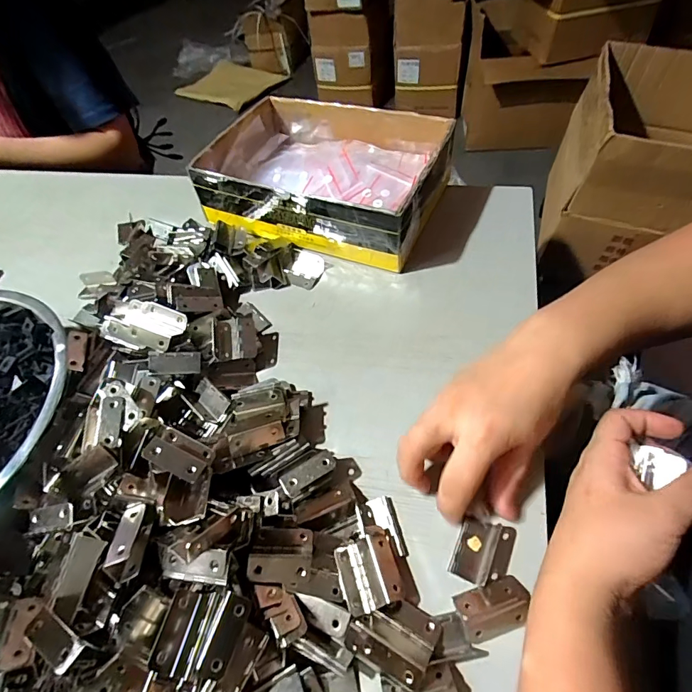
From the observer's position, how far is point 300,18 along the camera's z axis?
85.32 inches

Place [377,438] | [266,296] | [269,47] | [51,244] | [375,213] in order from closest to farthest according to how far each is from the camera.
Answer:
[377,438], [375,213], [266,296], [51,244], [269,47]

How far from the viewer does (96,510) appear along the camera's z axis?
0.281 m

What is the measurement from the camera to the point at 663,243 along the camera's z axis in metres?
0.336

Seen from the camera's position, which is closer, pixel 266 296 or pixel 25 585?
pixel 25 585

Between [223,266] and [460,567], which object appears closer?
[460,567]

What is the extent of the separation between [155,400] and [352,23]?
2.045m

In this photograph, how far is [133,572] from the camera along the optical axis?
9.97 inches

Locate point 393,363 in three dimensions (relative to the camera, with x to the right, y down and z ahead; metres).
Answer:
(0.042, 0.016, 0.387)

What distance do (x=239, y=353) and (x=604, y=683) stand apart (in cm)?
31.7

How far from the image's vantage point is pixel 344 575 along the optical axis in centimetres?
27.8

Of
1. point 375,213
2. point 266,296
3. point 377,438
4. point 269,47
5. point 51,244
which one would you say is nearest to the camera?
point 377,438

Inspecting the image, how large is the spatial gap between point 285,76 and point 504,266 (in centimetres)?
251.3

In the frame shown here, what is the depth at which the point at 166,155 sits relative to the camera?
98.3 cm

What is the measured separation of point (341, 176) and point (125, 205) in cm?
28.8

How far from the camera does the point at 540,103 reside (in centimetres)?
170.2

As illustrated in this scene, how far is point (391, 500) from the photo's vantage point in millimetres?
315

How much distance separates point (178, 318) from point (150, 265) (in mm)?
109

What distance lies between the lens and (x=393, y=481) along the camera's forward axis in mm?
323

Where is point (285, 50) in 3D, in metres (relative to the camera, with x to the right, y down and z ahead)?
(-0.328, -1.593, 2.331)

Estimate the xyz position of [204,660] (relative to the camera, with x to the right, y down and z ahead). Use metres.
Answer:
(-0.076, 0.170, 0.233)

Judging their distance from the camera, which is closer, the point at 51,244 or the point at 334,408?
the point at 334,408

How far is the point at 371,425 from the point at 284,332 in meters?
0.128
